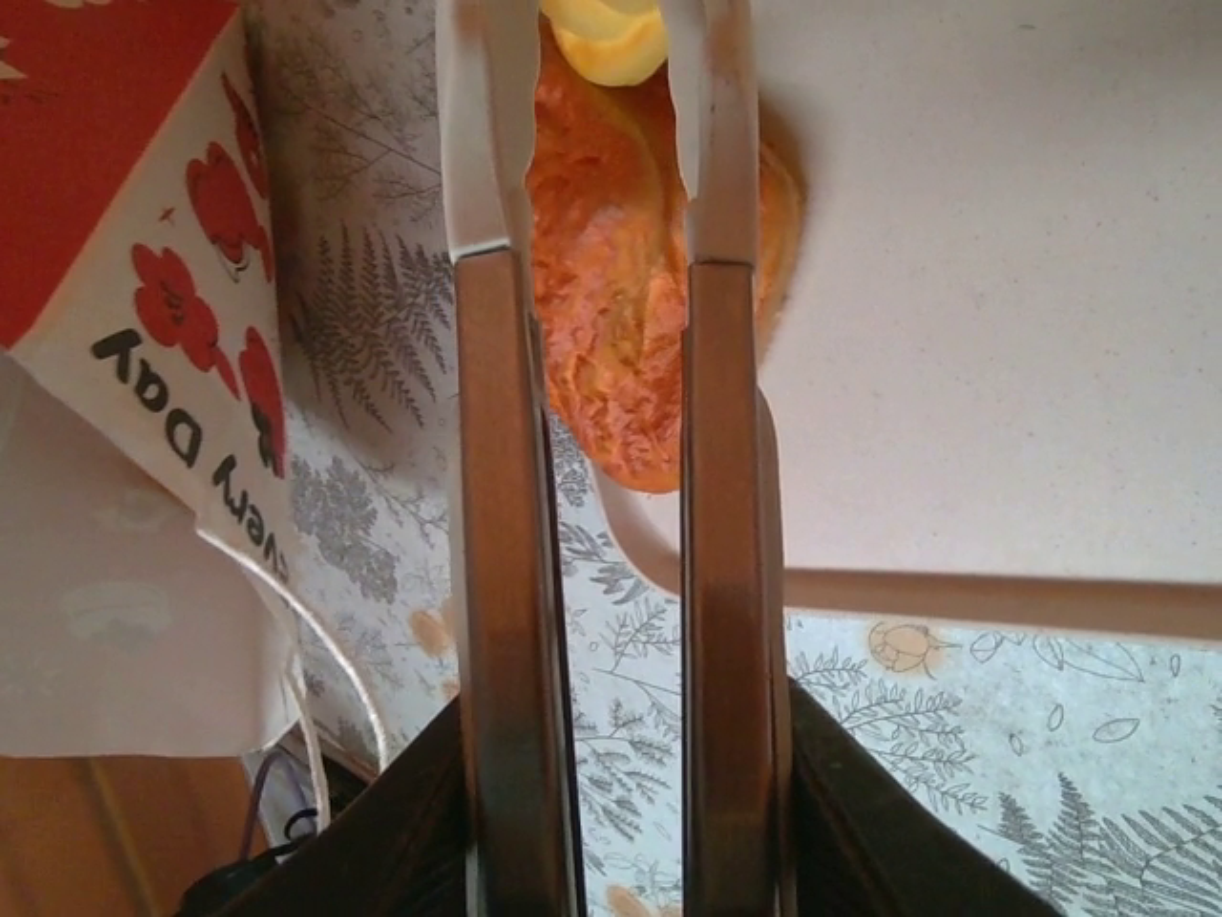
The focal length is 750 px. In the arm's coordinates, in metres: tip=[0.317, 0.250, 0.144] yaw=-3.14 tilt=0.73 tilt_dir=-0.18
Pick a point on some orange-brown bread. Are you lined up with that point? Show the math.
Orange-brown bread: pixel (608, 256)
Spot straight below the gripper: (966, 455)
Error right in the image ≈ -0.081 m
Error up in the image ≈ 0.048 m
Image right, in the arm's axes = (cos(yaw), sin(yaw)) = (cos(-3.14), sin(-3.14)) = (-1.000, -0.002)
Image up, in the arm's axes = (-sin(yaw), cos(yaw)) = (0.002, -1.000)
Move = error right × image right + error up × image up = -0.081 × (-1.000, -0.002) + 0.048 × (0.002, -1.000) = (0.081, -0.048) m
New position = tip + move = (0.317, 0.250) + (0.081, -0.048) = (0.398, 0.202) m
Length of the move = √(0.081² + (-0.048)²) = 0.094 m
Lined up (within 0.02 m)? 0.094 ≥ 0.02, so no
